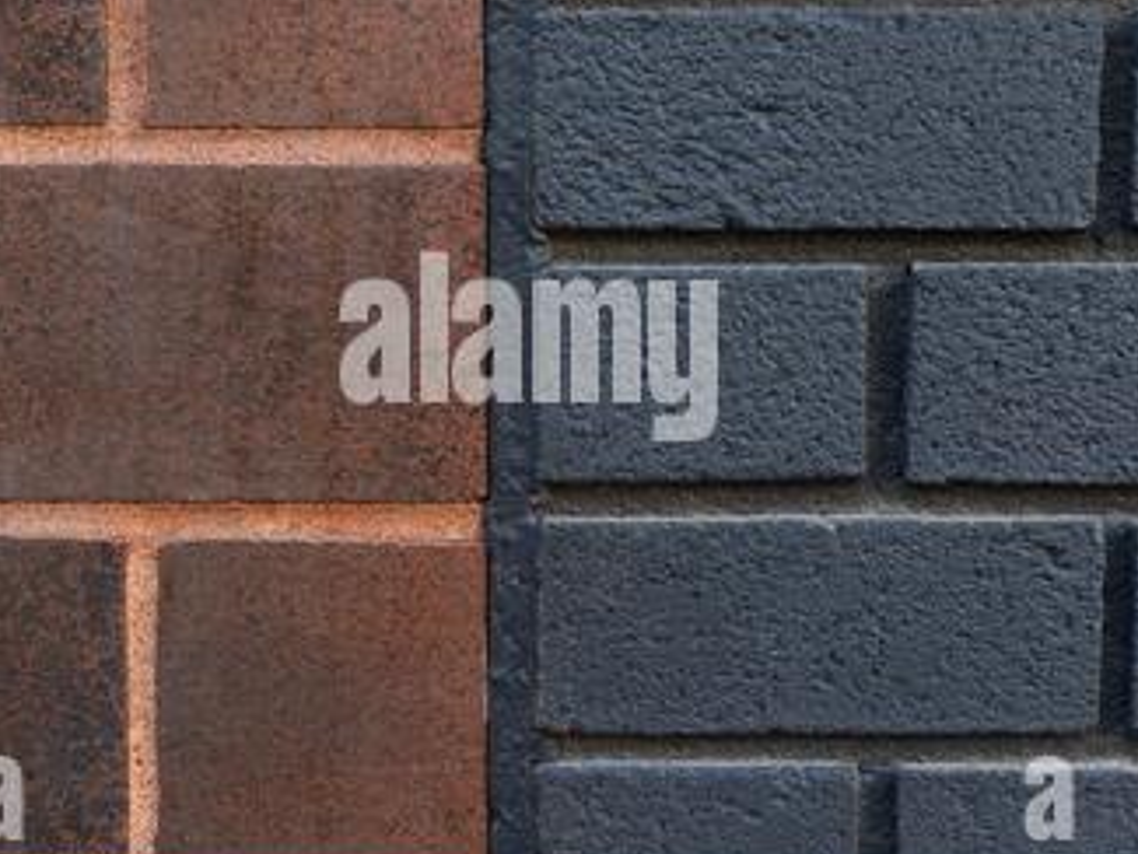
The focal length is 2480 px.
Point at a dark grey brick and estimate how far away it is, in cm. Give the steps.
Location: (821, 624)
Opposite edges: (540, 624), (1094, 624)
Size in the image = 1094 - 540 = 554 px
Physical size ≈ 20.2 cm
Depth = focal length × physical size / size in the image = 2480 × 20.2 / 554 = 90.4 cm
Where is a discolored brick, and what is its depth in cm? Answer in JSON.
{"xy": [106, 330], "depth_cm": 90.0}
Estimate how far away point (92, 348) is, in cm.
90.1
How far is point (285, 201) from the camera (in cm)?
89.5
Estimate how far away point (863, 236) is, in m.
0.897
